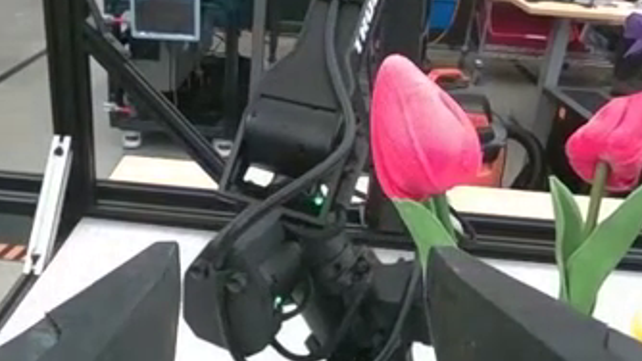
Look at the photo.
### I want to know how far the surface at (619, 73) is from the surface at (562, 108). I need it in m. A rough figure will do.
about 1.2 m

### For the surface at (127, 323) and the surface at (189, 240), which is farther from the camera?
the surface at (189, 240)

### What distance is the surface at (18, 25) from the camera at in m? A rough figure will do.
about 4.4 m

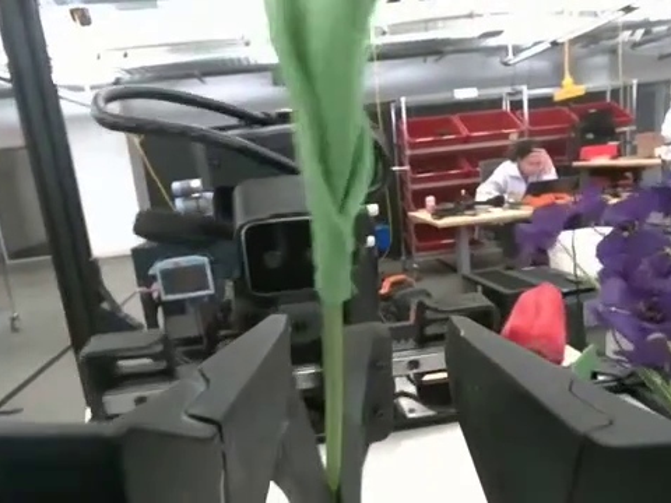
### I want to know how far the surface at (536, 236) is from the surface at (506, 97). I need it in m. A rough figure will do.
about 4.5 m

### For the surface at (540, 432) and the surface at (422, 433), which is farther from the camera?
the surface at (422, 433)

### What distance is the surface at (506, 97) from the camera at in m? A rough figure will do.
about 4.3 m

